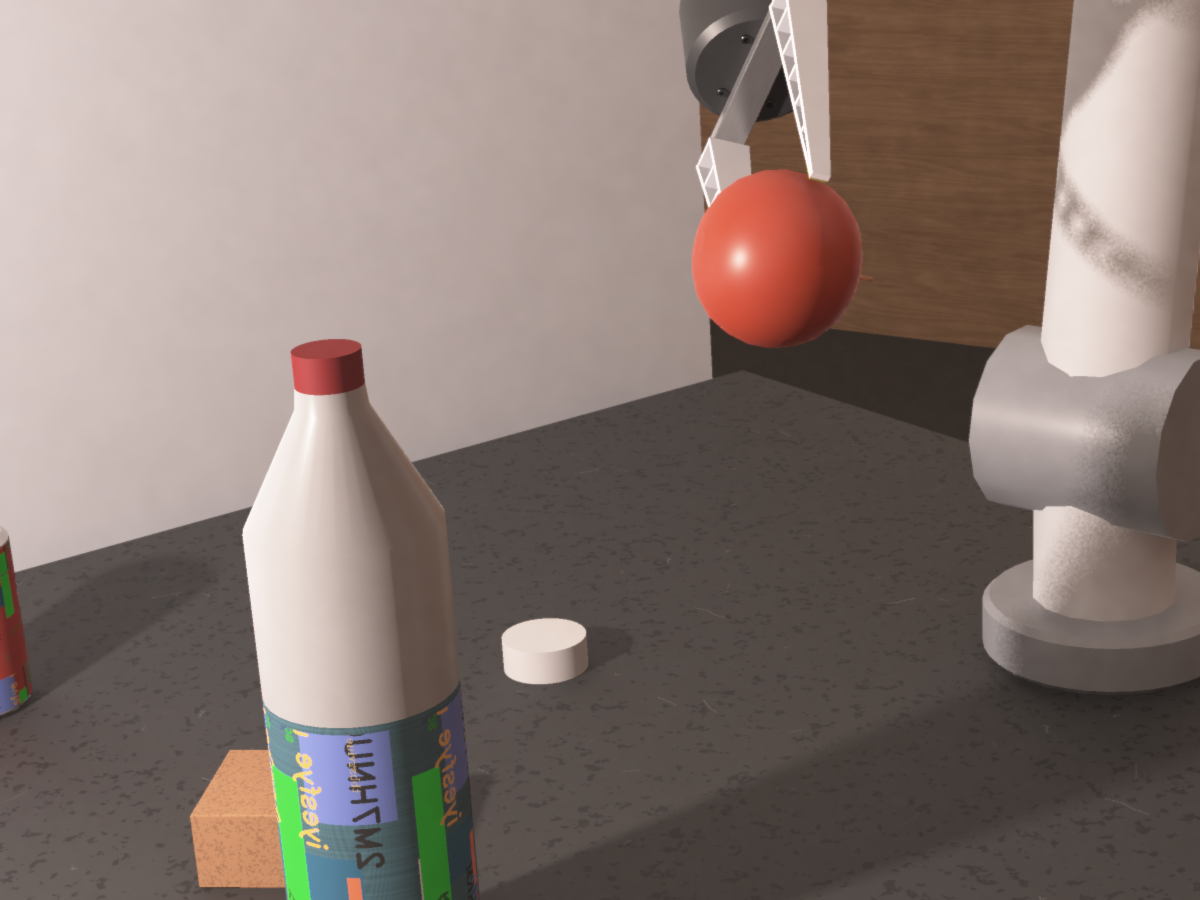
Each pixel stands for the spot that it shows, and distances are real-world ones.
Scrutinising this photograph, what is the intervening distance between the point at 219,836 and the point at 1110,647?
513mm

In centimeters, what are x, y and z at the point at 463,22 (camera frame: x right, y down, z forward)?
(-10.8, -33.8, 176.7)

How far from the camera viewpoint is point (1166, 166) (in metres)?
1.241

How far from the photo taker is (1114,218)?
1248mm

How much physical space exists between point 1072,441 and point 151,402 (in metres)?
0.738

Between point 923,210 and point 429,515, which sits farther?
point 923,210

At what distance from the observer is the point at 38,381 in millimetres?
1628

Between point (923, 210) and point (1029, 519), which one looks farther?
point (923, 210)

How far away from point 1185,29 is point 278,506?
597 millimetres

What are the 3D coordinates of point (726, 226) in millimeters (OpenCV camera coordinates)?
(56, -99, 991)

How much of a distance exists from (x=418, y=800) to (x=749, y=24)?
410mm

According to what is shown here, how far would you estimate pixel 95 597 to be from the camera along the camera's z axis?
5.026 feet

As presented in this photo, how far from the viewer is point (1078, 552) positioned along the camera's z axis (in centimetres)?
129.7

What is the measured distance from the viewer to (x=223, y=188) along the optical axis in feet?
5.508

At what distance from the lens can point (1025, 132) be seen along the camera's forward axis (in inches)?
183.83

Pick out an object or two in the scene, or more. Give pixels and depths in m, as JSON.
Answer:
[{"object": "bottle", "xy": [358, 652], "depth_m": 0.944}]

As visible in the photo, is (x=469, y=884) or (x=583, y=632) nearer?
(x=469, y=884)

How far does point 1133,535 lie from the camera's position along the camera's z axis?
1286mm
